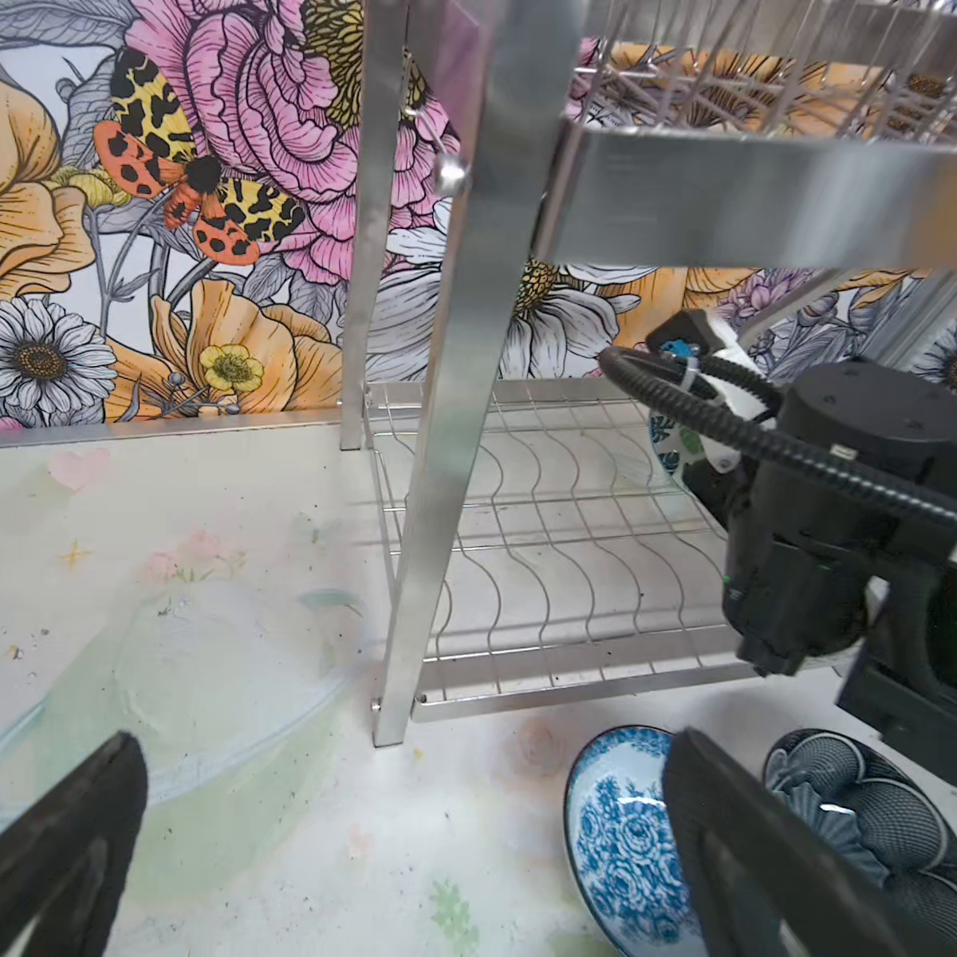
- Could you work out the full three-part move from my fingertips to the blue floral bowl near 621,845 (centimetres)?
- 13.7 cm right, then 26.6 cm down, then 13.8 cm forward
